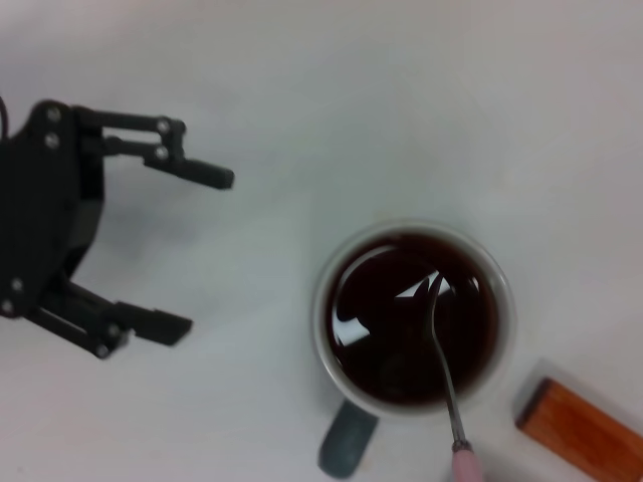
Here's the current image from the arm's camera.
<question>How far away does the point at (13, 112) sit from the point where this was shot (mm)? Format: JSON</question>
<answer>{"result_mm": 349}</answer>
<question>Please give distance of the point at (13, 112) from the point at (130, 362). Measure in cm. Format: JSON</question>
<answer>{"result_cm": 15.7}</answer>
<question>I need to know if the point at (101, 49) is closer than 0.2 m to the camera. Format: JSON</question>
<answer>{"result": false}</answer>
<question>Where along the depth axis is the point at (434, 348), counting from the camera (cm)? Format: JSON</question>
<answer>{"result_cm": 30.3}</answer>
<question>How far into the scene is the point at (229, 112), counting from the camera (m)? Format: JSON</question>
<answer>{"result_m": 0.338}</answer>
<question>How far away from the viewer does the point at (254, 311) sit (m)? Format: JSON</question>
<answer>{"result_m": 0.327}</answer>
